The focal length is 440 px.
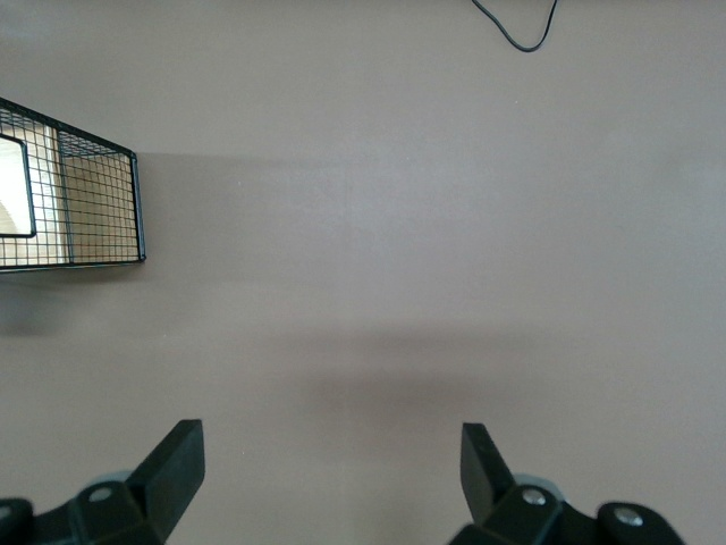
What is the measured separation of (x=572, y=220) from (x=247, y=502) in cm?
61.6

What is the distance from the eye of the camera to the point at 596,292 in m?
0.603

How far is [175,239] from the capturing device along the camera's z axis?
2.051 ft

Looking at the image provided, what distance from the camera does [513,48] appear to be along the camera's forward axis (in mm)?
588

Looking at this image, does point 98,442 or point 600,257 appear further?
point 98,442

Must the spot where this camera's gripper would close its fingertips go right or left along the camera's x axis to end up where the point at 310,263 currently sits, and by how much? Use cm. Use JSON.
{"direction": "left", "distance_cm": 6.7}

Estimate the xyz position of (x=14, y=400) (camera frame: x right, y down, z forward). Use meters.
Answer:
(-0.526, 0.188, 0.650)

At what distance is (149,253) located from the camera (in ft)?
2.061

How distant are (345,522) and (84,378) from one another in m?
0.439

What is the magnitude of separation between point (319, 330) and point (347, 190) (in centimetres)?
20.1

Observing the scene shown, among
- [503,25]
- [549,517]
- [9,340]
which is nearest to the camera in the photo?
[549,517]

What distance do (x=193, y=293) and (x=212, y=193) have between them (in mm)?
145

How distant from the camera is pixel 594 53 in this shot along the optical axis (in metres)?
0.584

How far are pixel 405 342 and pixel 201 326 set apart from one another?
0.294 metres

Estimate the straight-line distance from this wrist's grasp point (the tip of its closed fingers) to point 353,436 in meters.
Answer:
0.498

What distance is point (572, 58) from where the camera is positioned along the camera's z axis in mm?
585

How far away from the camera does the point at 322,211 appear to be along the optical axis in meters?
0.613

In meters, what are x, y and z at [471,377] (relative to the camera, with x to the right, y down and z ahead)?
(0.148, 0.145, 0.618)

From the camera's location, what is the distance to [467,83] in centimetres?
59.4

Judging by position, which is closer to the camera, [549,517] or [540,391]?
[549,517]

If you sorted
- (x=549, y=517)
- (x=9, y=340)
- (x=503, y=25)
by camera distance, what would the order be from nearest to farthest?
(x=549, y=517), (x=503, y=25), (x=9, y=340)

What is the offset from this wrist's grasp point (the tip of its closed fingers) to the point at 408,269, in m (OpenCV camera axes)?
(0.071, -0.066, 0.449)

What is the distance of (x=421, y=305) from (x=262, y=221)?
0.827ft

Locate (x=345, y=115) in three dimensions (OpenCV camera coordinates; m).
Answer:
(-0.028, -0.219, 0.604)

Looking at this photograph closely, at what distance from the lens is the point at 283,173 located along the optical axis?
613mm

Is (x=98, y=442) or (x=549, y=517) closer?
(x=549, y=517)

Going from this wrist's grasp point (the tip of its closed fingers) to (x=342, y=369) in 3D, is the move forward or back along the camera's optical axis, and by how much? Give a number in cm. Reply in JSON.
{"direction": "forward", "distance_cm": 46.1}
